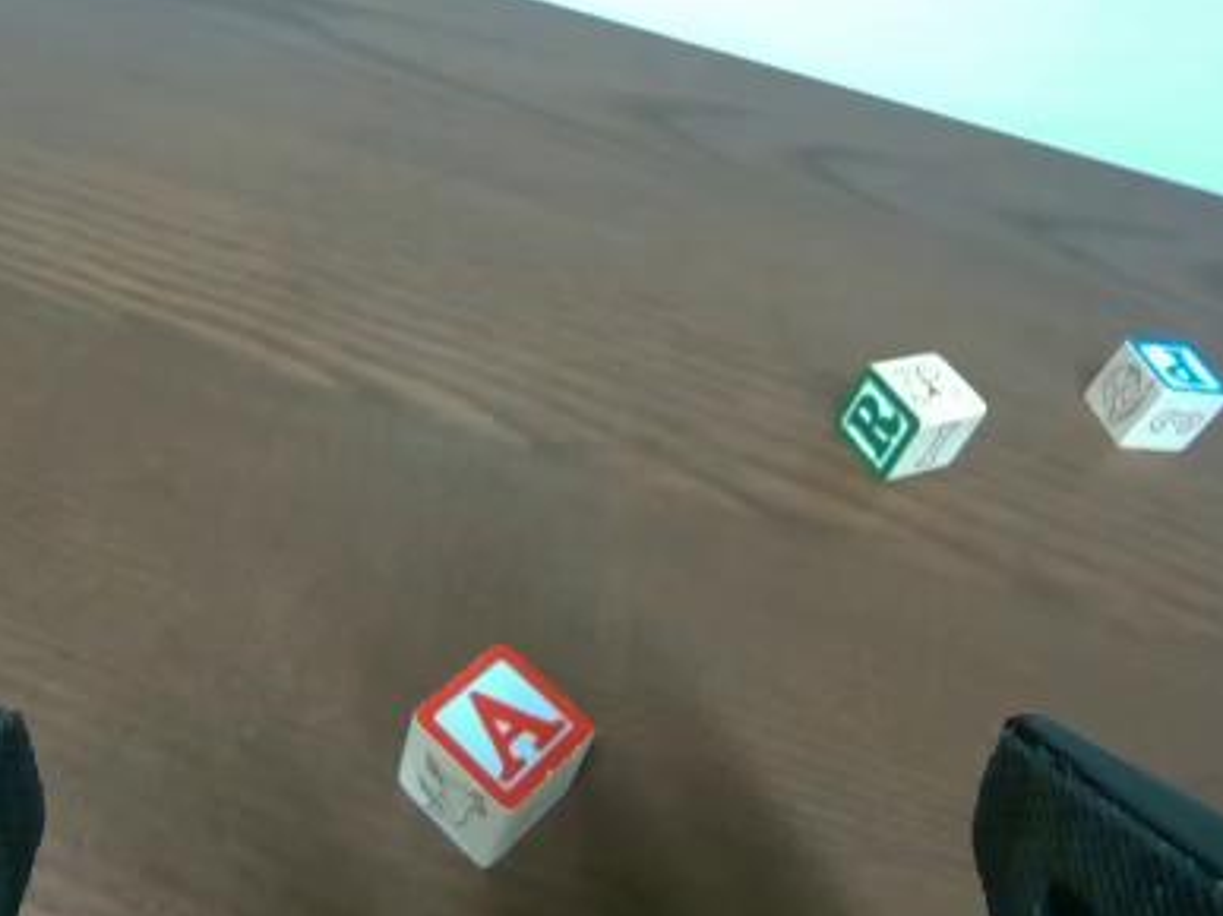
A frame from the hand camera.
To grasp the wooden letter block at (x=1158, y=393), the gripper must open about 4.3 cm.
